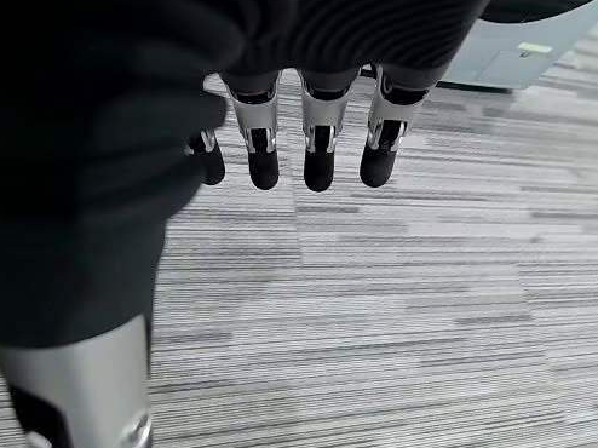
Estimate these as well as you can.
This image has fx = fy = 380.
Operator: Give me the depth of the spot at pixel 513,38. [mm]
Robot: 835 millimetres
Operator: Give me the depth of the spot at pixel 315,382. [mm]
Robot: 570 millimetres
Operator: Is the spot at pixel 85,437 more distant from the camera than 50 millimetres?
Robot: yes
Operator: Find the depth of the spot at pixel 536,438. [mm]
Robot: 622 millimetres
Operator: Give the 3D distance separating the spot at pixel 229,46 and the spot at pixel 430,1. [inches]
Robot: 1.5 inches
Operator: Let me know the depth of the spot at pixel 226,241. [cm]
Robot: 63.6 centimetres
